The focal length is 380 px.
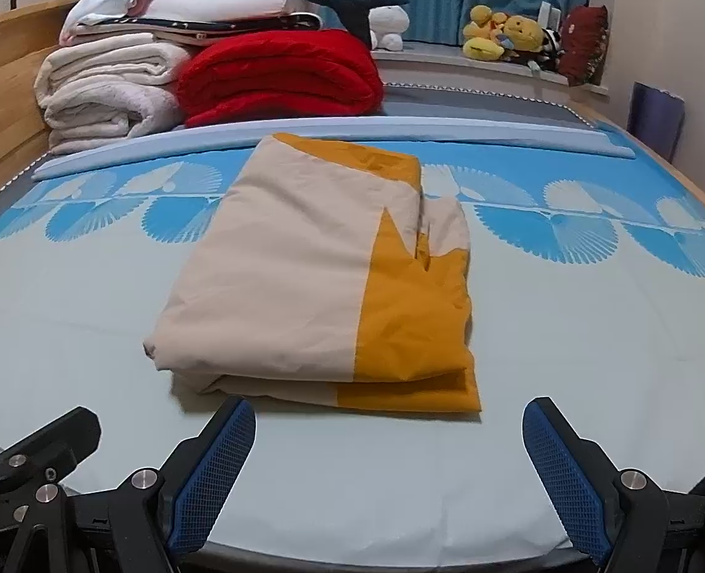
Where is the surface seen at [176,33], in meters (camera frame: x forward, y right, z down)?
(0.853, -0.531, -0.730)

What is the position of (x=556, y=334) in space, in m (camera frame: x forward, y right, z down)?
(0.389, 0.229, 0.054)

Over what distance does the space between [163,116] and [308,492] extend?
3.410 ft

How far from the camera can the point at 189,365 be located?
29.2 cm

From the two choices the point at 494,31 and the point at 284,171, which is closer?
the point at 284,171

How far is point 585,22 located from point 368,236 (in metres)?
1.479

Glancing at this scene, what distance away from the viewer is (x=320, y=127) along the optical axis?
876mm

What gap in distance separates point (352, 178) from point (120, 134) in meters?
0.875

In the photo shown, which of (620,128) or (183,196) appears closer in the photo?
(183,196)

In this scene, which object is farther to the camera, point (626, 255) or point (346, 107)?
point (346, 107)

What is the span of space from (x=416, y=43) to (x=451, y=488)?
1.904 metres

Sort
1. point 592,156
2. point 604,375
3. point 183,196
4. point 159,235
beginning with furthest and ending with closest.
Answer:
point 592,156 → point 183,196 → point 159,235 → point 604,375

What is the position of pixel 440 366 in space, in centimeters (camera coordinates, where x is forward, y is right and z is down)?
(29.9, 7.1, 6.5)

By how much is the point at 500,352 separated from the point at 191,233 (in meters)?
0.464

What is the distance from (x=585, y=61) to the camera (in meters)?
1.116

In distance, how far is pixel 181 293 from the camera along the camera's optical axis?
336 millimetres

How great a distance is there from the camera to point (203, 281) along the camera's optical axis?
34.6cm

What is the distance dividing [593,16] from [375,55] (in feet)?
2.939

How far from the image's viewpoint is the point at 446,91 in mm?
1292

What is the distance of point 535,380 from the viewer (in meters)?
0.341

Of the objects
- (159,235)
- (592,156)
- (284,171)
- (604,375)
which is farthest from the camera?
(592,156)

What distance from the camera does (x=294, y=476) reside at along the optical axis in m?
0.272

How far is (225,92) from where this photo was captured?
0.902 metres
